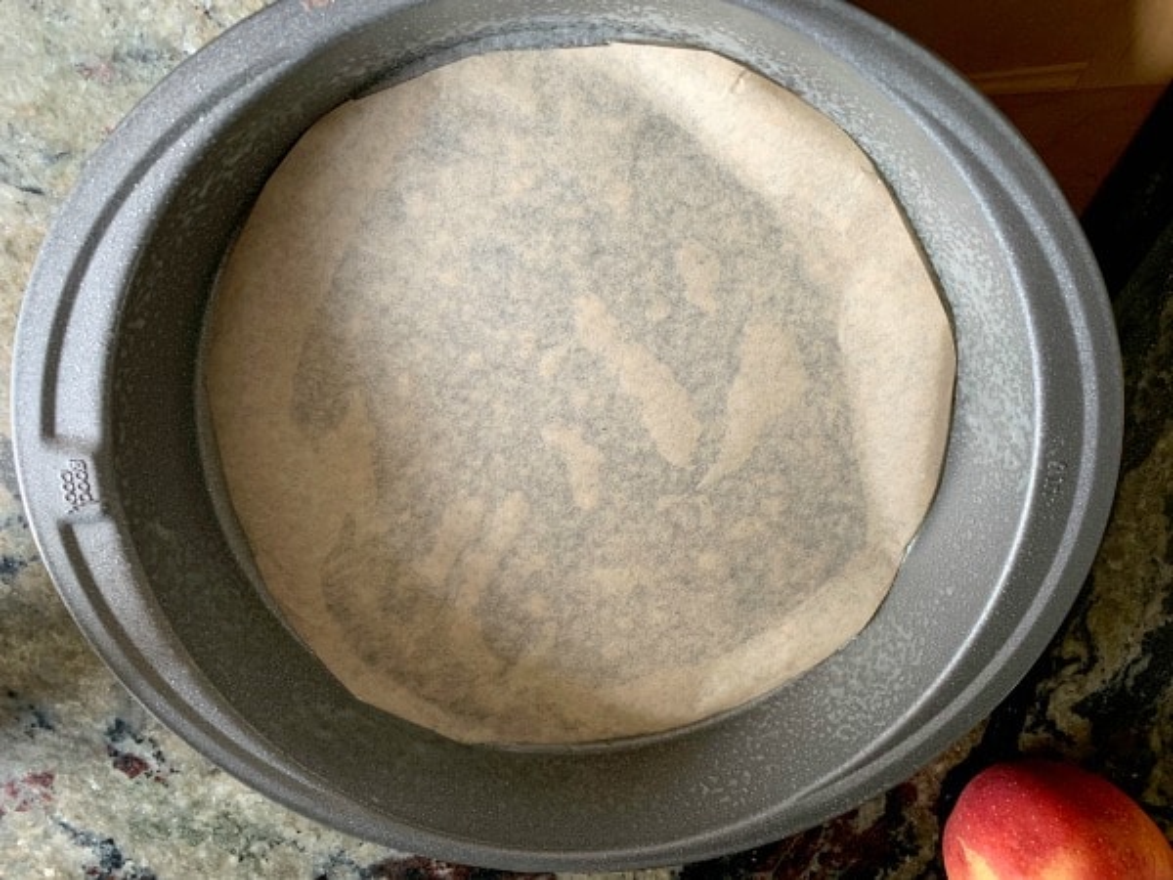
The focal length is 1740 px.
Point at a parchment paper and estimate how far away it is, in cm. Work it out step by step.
Position in the image: (575, 392)
Edge pixels: (217, 439), (951, 345)
Apparent size = sqrt((951 - 217)^2 + (439 - 345)^2) = 740 px
Physical size: about 22.3 cm
Distance = focal length * physical size / apparent size = 1740 * 22.3 / 740 = 52.4 cm
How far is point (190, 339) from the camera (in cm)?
52.8
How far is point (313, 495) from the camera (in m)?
0.53
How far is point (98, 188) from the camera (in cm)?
47.6
